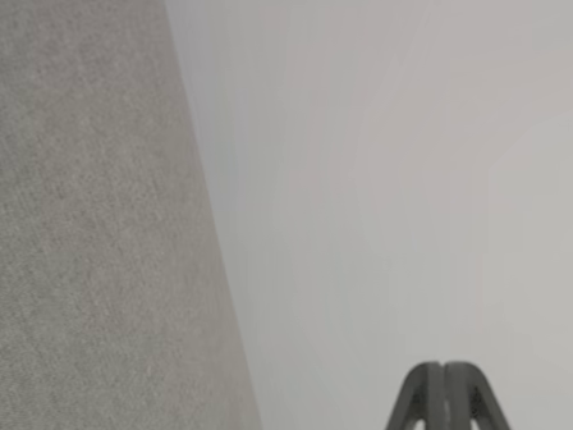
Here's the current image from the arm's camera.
distance camera the point at 192,357
=> 15 inches.
Between the point at 192,357 and the point at 88,332, what's the distance?
=> 4 inches.
How far from the camera would you say the point at 77,338 is?
=> 10 inches.
what is distance of the point at 88,332 to the camera
=> 11 inches.
Give the depth of the point at 17,127 relative to the camera.
=> 10 inches.
Which of the point at 0,300 and the point at 99,90 is at the greater distance from the camera?
=> The point at 99,90.
How far away from the viewer does the point at 109,138 sit?
=> 12 inches.
